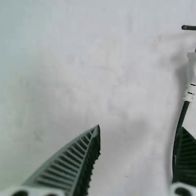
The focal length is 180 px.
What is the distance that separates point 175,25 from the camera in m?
0.166

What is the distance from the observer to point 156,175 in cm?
14.7

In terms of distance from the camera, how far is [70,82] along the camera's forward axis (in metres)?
0.187

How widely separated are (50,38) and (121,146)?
0.137 metres

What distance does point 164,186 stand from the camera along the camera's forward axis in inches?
5.68

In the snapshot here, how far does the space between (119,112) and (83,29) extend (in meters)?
0.096

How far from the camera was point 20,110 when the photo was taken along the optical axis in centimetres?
19.8

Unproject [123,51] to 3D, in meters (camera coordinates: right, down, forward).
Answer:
(0.025, -0.045, 0.176)

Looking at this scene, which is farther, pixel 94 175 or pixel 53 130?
pixel 53 130

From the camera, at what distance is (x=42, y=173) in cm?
8.7

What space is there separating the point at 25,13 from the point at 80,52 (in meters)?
0.090

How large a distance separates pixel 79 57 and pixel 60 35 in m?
0.035

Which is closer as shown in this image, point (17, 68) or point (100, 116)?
point (100, 116)

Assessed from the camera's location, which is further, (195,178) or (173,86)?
(173,86)

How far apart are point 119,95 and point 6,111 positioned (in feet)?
0.402

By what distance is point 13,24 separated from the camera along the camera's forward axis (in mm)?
224

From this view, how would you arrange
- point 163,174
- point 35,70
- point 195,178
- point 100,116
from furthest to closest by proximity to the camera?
point 35,70 > point 100,116 > point 163,174 > point 195,178

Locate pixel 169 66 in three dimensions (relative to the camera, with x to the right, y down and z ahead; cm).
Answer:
(6.3, -2.9, 16.0)

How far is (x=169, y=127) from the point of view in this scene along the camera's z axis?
0.151m

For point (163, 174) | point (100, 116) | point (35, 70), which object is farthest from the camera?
point (35, 70)

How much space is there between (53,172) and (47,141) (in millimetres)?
98

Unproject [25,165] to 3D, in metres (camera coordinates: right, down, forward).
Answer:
(-0.070, 0.065, 0.185)

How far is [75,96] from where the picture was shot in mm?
182
